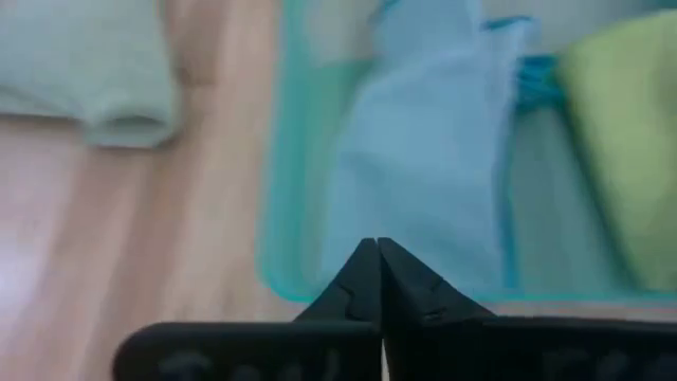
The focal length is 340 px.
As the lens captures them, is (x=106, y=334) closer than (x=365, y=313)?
No

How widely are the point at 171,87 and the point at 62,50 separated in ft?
0.24

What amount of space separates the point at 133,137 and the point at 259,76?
0.310ft

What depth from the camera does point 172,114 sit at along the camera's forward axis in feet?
0.73

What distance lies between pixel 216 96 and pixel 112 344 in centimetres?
16.7

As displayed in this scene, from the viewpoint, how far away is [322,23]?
0.880 ft

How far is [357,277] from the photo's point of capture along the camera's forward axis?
0.251 ft

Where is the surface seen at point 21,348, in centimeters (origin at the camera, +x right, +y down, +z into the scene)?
(-17.5, 8.6, 18.7)

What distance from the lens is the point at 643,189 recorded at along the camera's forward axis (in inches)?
6.81

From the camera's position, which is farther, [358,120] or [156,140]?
[156,140]

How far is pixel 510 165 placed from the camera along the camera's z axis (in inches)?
8.55

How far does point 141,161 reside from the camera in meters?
0.23

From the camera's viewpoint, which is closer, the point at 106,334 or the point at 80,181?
the point at 106,334

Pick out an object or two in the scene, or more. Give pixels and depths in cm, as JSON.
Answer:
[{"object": "light blue towel", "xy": [434, 138], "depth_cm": 17.6}, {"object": "lime green towel", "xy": [624, 126], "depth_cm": 19.1}]

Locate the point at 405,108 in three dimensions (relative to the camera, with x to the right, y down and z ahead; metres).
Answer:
(0.035, -0.044, 0.183)

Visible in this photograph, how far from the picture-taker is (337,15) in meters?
0.27

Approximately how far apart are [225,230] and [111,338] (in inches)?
3.28

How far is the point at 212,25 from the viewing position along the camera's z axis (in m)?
0.27
